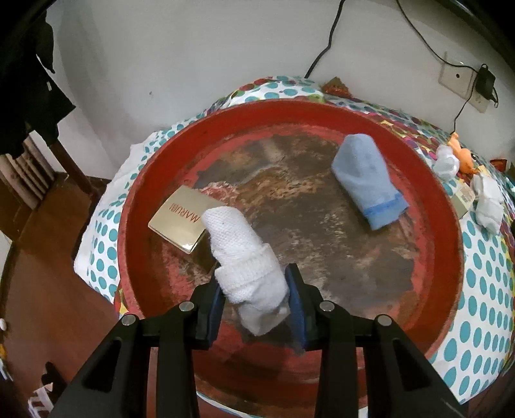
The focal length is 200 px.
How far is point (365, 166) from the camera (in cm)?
16.2
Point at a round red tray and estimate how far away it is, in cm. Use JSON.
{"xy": [263, 157], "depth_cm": 22.4}
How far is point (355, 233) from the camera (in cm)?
16.4
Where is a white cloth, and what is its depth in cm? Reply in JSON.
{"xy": [249, 275], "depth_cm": 9.3}
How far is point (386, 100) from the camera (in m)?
0.31
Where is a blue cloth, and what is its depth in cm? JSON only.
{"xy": [358, 166], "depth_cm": 16.6}
